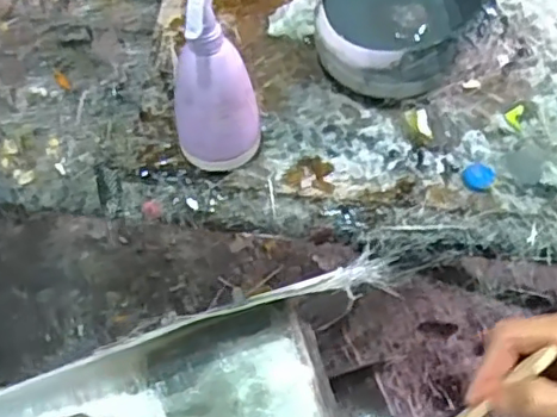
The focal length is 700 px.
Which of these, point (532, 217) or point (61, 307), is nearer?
point (532, 217)

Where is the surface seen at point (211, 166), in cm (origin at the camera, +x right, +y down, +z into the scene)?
(-6.9, -4.4, 71.9)

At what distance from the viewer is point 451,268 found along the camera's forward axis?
732 mm

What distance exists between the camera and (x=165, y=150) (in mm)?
734

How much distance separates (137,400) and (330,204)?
31.7 cm

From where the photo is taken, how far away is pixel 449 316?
138.1 centimetres

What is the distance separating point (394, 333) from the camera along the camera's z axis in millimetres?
1390

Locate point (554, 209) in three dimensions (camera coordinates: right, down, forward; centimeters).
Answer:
(27.3, 0.1, 70.0)

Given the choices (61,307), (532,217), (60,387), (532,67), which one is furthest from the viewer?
(61,307)

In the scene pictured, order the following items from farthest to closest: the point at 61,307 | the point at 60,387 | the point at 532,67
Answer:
the point at 61,307 → the point at 532,67 → the point at 60,387

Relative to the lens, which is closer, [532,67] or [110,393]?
[110,393]

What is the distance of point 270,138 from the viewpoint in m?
0.747

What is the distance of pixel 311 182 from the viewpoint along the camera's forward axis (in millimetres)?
724

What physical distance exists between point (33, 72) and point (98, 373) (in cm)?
45.2

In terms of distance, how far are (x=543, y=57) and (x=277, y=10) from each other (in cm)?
30.7

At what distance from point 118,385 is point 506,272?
0.406 meters

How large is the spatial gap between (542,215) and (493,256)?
63 millimetres

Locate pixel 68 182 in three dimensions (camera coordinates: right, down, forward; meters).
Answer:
(-0.224, -0.027, 0.733)

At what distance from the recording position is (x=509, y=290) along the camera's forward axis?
706 millimetres

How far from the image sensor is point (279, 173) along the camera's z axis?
726 mm

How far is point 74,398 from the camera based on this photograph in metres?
0.481

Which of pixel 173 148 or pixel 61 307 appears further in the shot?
pixel 61 307

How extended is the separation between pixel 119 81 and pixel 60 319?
76.1 centimetres
